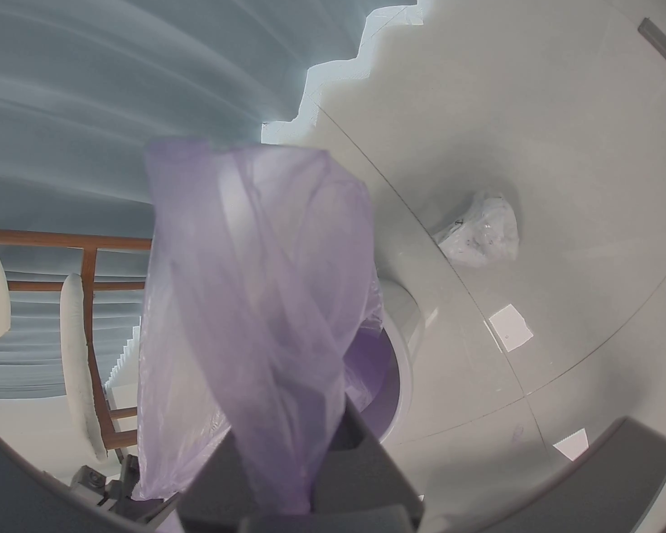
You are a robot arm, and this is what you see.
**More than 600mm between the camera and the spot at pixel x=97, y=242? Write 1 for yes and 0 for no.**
0

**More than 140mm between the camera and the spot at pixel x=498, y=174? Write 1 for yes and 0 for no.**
1

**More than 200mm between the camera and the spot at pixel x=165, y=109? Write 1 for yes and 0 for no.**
1

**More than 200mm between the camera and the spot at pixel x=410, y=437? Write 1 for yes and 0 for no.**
1

